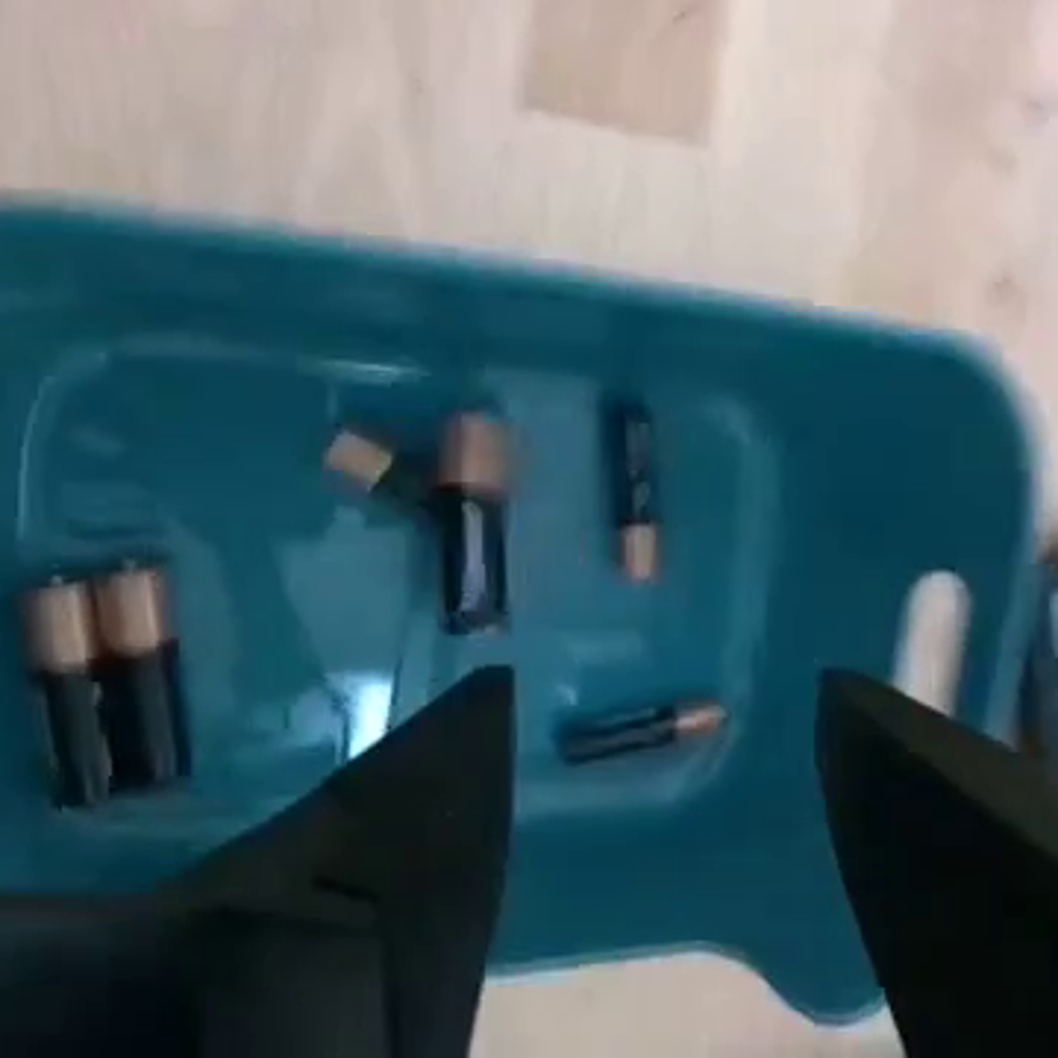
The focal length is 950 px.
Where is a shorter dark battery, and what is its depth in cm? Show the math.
Location: (627, 733)
Edge pixels: (557, 745), (725, 716)
Size in pixels = sqrt((725 - 557)^2 + (745 - 716)^2) = 170 px
Actual size: about 4.5 cm
Depth = focal length * actual size / size in pixels = 950 * 4.5 / 170 = 25.1 cm
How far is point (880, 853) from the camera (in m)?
0.09
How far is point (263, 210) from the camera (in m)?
0.20
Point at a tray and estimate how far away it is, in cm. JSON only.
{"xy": [66, 383], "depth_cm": 19.2}
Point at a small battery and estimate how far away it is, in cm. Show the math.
Location: (139, 671)
Edge pixels: (126, 565), (153, 787)
Size in pixels = sqrt((153 - 126)^2 + (787 - 565)^2) = 224 px
Actual size: about 4.8 cm
Depth = focal length * actual size / size in pixels = 950 * 4.8 / 224 = 20.4 cm
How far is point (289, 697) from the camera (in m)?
0.22
